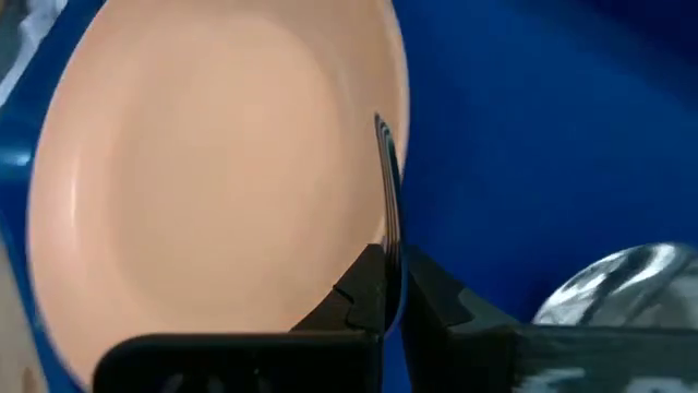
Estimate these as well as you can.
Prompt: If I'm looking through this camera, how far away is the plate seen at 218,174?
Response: 0.197 m

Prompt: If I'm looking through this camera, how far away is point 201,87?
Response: 0.210 m

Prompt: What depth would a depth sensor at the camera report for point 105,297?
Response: 0.201 m

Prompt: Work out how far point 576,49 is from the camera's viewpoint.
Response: 0.138 m

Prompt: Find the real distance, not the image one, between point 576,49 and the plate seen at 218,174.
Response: 0.179 m

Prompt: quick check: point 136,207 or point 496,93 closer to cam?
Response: Point 496,93

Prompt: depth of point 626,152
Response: 0.126 m

